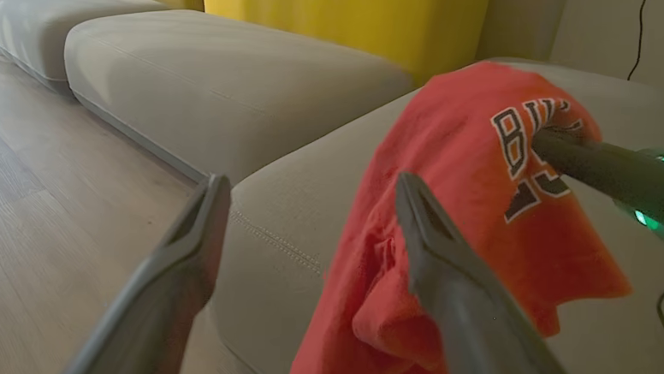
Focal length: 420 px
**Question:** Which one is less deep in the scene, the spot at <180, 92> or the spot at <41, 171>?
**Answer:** Looks like the spot at <180, 92>.

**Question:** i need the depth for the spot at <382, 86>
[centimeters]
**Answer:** I'd estimate 106 cm.

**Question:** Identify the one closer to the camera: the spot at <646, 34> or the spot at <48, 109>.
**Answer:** The spot at <646, 34> is closer to the camera.

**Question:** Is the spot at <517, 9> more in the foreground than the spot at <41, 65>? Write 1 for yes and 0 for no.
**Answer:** 1

